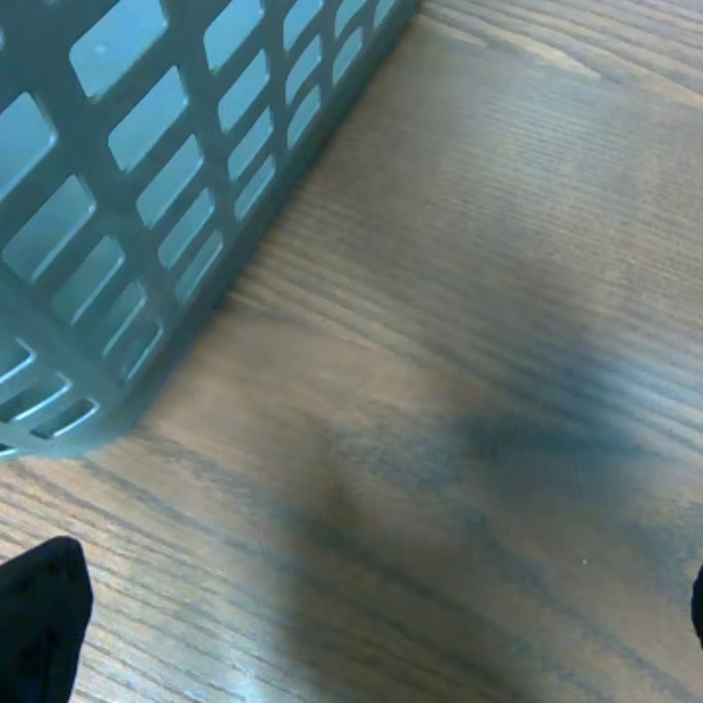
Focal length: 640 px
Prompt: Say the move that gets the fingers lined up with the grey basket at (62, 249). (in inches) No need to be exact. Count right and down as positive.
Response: -3, -1

